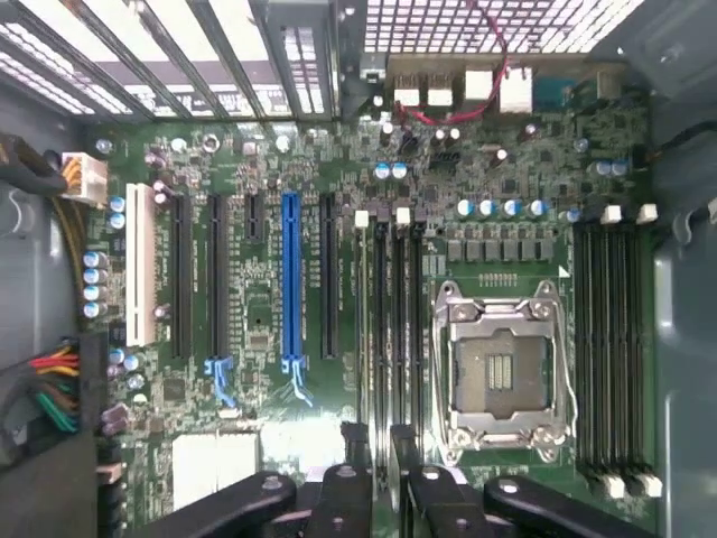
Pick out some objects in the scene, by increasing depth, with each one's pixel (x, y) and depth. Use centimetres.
1. multicolored wire bundle: [56, 385], 21.1 cm
2. red cable: [70, 360], 21.9 cm
3. green motherboard: [299, 272], 24.4 cm
4. metal CPU socket: [501, 374], 24.6 cm

